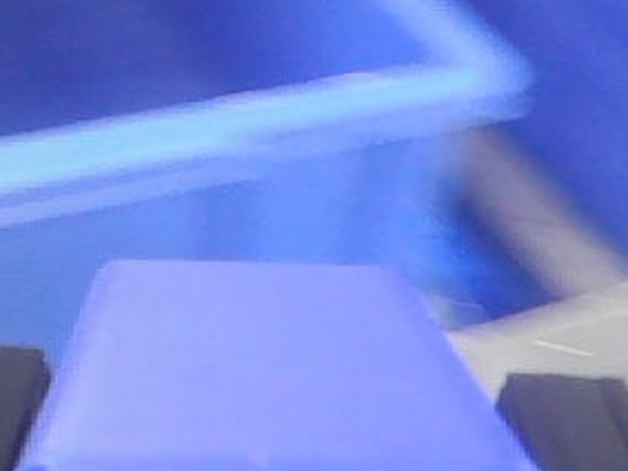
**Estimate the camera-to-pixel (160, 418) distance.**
9.4 centimeters

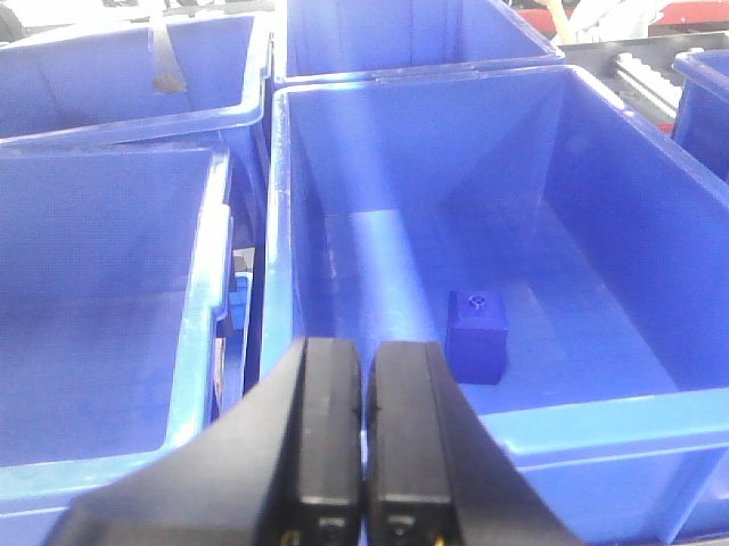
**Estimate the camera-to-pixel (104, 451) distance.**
46.0 centimeters

